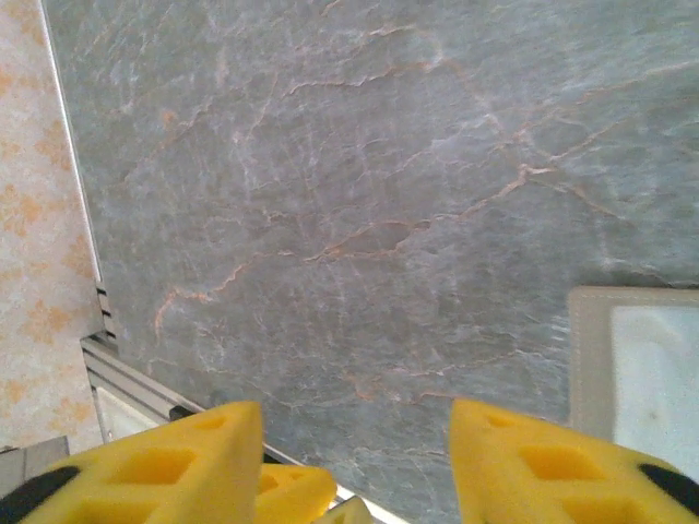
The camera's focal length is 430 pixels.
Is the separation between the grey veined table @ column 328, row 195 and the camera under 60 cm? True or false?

True

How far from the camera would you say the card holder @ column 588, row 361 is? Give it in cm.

About 19.1 cm

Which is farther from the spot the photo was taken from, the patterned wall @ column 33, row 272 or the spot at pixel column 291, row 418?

The patterned wall @ column 33, row 272

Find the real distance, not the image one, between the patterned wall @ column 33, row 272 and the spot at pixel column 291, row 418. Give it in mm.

About 388 mm

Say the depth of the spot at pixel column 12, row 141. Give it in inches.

About 18.4 in

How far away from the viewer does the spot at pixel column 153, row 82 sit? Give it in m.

About 0.332 m

